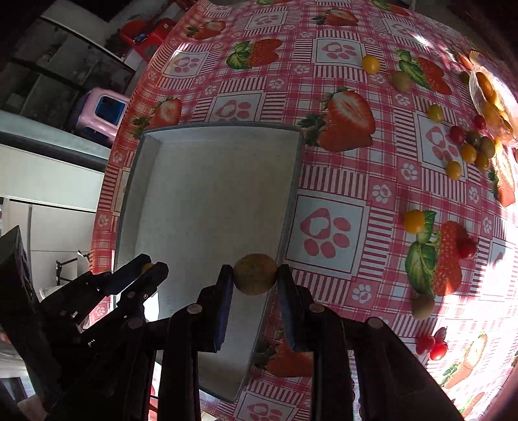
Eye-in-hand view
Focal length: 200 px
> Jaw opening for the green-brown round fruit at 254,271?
0.025 m
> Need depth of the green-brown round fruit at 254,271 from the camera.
0.109 m
